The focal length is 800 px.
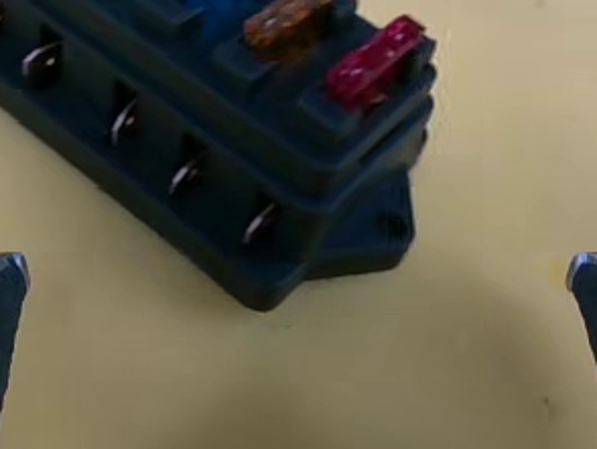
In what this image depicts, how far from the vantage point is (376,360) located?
0.445ft

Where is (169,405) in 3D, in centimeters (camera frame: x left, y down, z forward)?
(2.0, 2.7, 12.1)

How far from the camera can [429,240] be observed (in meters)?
0.15

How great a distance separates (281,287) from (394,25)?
0.05m

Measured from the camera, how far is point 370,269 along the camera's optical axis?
0.14m

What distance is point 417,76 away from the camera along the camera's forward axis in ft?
0.46

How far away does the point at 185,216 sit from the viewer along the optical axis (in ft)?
0.45

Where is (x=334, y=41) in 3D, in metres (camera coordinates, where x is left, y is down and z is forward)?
(-0.006, -0.031, 0.139)

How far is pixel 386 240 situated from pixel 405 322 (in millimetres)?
15

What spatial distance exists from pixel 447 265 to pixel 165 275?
5.2cm

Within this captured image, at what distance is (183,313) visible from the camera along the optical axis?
134 millimetres

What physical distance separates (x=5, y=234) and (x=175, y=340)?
1.41 inches

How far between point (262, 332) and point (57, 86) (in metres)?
0.06

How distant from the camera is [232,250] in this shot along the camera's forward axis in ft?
0.44

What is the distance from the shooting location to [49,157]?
5.83 inches

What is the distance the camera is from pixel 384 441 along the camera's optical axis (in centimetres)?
12.4

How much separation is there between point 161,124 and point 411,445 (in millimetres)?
66

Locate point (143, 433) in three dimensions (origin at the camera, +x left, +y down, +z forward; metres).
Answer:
(0.023, 0.031, 0.116)
